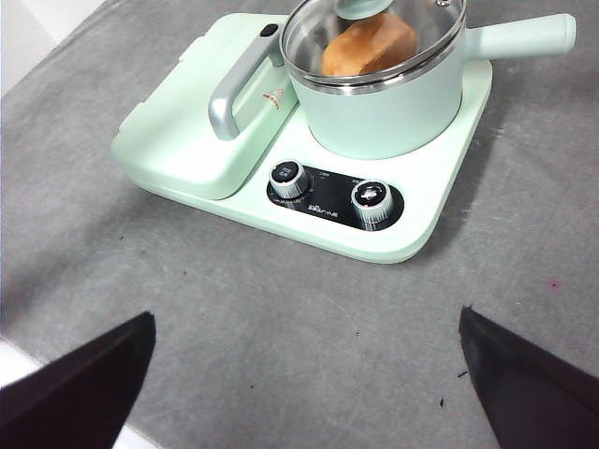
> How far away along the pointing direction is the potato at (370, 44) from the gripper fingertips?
28.2 cm
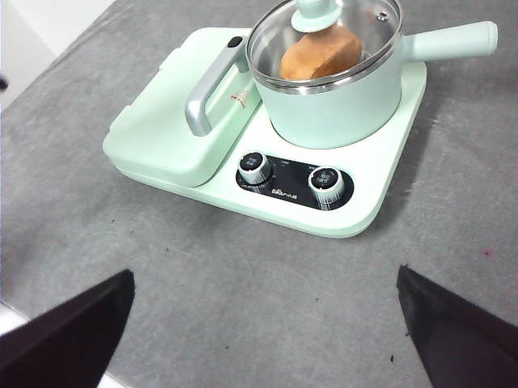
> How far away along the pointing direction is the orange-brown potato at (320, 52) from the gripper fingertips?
28.3 cm
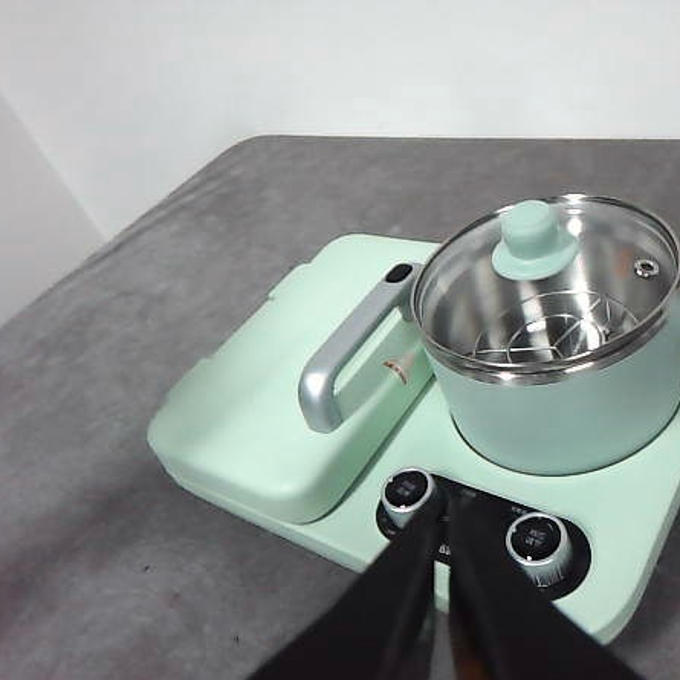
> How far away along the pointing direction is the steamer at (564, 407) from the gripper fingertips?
22.9 cm
